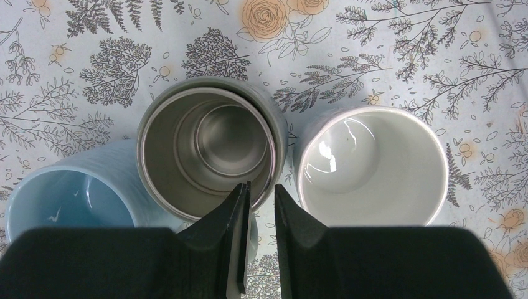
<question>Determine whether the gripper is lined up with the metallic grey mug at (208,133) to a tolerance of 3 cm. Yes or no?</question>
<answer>No</answer>
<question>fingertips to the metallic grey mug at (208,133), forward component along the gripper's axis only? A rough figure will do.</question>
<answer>Something like 7 cm.</answer>
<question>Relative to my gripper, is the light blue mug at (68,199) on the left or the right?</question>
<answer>The answer is left.</answer>
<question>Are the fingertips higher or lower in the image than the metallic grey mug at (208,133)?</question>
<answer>The fingertips are lower in the image.</answer>
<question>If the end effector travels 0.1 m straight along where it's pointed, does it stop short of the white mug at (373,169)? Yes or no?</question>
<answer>No</answer>
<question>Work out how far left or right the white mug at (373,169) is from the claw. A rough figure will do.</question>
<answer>10 cm right, approximately.</answer>
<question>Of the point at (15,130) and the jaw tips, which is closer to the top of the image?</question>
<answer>The point at (15,130) is nearer the top of the image than the jaw tips.</answer>
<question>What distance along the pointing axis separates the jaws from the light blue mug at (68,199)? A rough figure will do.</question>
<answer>Approximately 3 cm.</answer>
